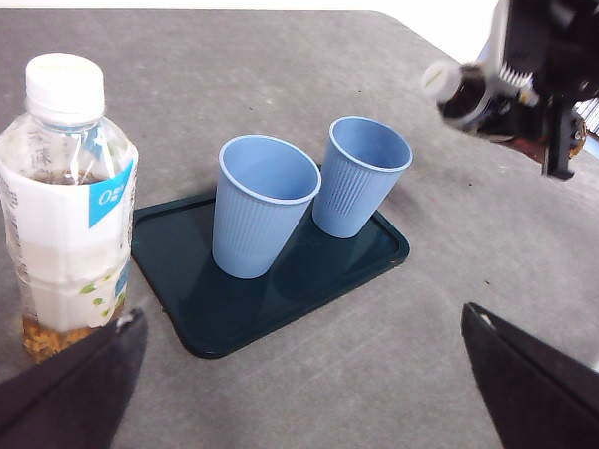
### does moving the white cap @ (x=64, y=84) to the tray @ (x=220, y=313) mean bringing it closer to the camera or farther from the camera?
farther

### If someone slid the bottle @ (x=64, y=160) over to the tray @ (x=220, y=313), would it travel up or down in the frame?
down

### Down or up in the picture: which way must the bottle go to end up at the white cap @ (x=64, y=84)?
up

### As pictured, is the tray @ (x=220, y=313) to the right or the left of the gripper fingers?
left

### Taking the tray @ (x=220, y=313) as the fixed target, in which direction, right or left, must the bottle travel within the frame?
right

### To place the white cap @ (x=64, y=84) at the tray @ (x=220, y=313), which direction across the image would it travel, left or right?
right

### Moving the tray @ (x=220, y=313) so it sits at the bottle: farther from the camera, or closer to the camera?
closer

